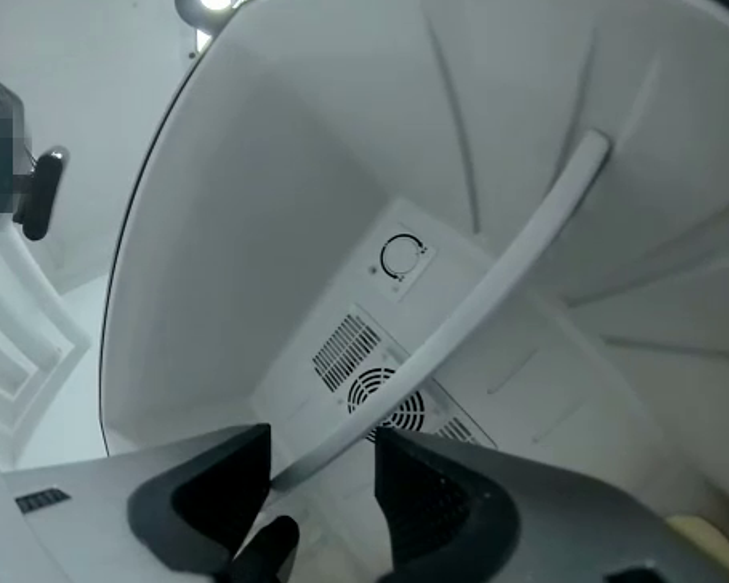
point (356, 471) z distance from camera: 22.4cm
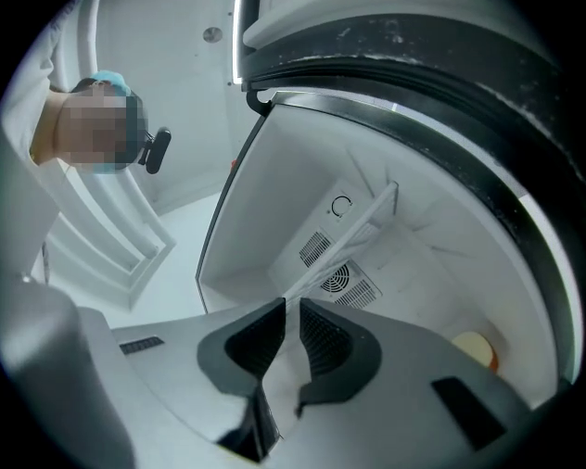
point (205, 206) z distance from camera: 126.4cm
